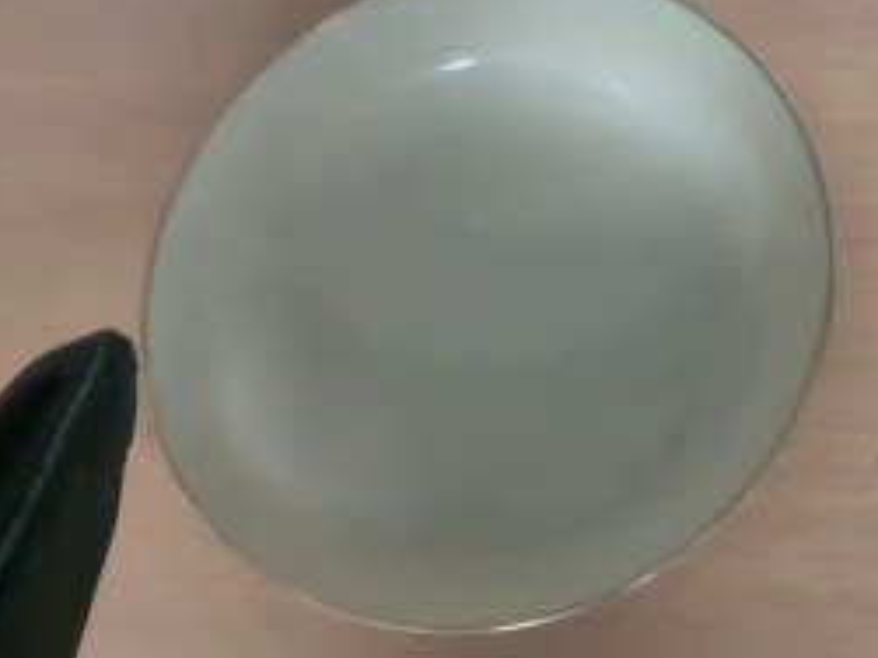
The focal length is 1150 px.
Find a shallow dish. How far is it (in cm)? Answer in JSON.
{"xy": [491, 288], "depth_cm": 24.5}
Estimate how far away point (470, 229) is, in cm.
25.1
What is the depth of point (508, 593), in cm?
21.4
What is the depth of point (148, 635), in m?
0.236
